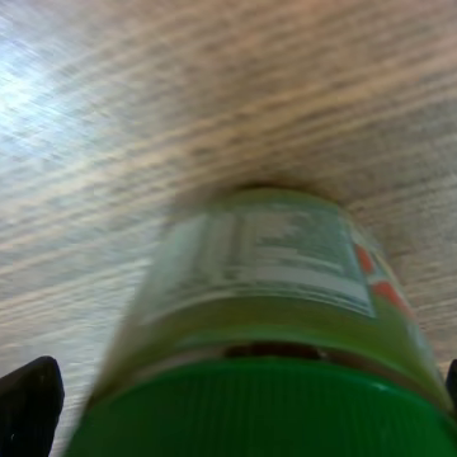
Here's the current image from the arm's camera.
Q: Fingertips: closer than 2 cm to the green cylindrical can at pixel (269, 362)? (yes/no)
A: no
